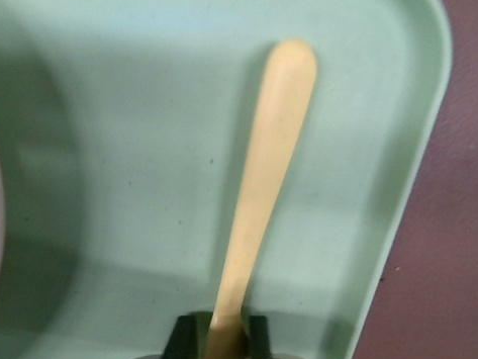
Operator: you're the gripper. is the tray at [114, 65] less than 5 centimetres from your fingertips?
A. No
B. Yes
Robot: A
